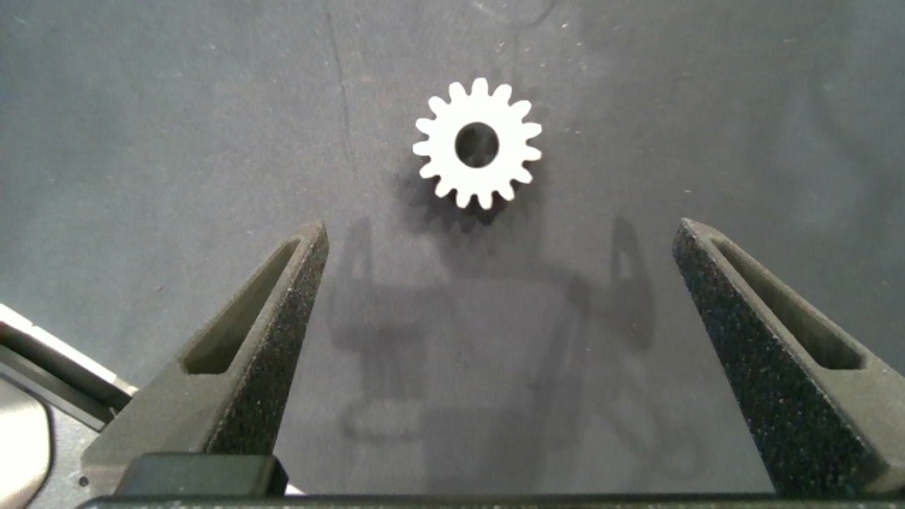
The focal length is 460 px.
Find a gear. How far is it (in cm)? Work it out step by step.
Pixel: (478, 115)
Endpoints: (477, 79), (477, 195)
Apparent size = 195 - 79 = 116 px
Physical size ≈ 3.8 cm
Depth = focal length * physical size / apparent size = 460 * 3.8 / 116 = 15.1 cm
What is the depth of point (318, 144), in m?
0.177
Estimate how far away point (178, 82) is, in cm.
17.7
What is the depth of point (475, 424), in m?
0.195
